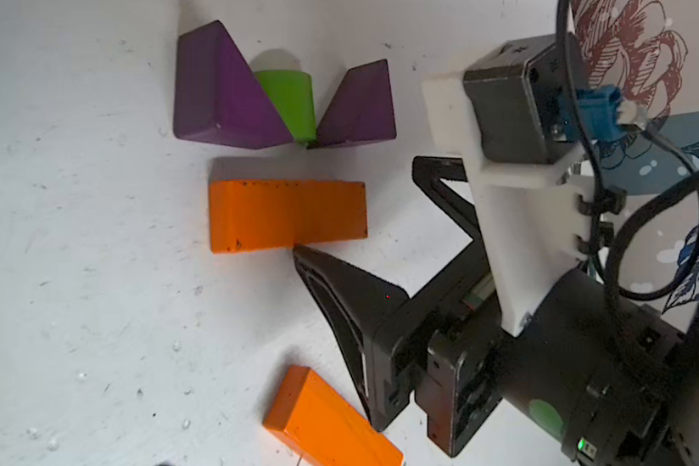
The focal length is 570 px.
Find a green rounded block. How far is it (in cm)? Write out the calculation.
Pixel: (287, 87)
Opposite edges: (278, 69), (316, 131)
Apparent span = sqrt((316 - 278)^2 + (131 - 69)^2) = 73 px
Real span: about 3.3 cm
Distance = focal length * real span / apparent span = 570 * 3.3 / 73 = 25.8 cm
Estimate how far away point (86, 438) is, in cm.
19.7
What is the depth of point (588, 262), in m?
0.222
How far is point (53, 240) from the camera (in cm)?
19.5
